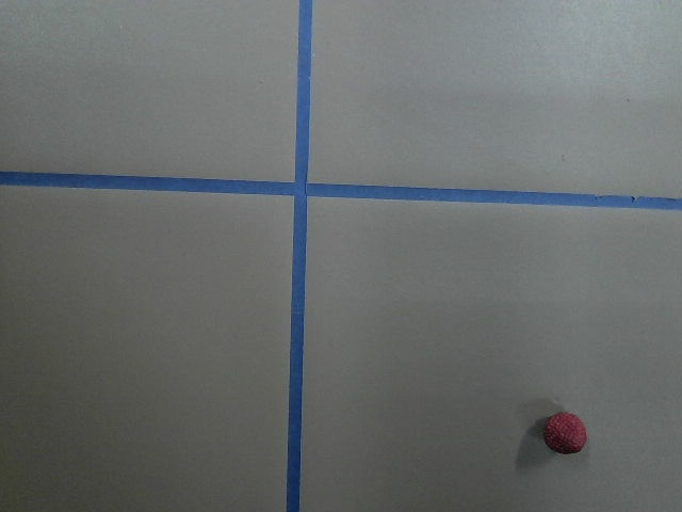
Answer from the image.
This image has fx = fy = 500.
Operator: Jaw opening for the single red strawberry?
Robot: 0.030 m
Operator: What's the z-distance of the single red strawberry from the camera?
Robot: 0.364 m
